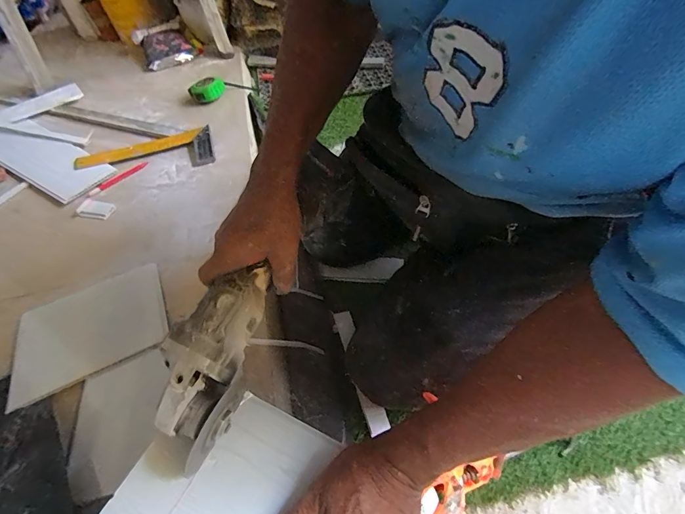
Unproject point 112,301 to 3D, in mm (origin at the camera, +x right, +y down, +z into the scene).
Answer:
(-362, 70, 585)

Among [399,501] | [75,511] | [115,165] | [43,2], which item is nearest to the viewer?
[399,501]

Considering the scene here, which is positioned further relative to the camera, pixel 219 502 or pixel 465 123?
pixel 219 502

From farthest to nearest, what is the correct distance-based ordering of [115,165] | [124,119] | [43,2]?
[43,2], [124,119], [115,165]

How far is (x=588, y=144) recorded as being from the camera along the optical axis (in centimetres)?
19.3

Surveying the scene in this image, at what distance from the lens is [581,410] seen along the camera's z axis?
0.255 meters

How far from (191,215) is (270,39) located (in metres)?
0.882

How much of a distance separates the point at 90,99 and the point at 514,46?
1278 mm

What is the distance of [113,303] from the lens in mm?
581

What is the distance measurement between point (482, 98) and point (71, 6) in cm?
180.1

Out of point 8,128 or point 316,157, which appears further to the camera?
point 8,128

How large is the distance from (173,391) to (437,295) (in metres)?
0.280

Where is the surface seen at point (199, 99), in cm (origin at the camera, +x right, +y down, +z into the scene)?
(-38.1, -42.1, 99.2)

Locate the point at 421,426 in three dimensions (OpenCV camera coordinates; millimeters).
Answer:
(70, 150, 328)

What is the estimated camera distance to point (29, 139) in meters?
0.929

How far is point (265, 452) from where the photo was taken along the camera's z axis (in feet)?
1.193

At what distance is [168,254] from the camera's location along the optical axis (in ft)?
2.131

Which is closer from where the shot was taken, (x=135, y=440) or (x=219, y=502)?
(x=219, y=502)

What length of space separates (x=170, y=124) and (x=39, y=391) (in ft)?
2.235

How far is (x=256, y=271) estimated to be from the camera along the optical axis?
0.396 metres

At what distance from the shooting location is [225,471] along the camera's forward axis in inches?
13.70

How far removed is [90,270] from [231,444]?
45.5 cm

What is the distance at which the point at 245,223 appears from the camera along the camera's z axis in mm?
378
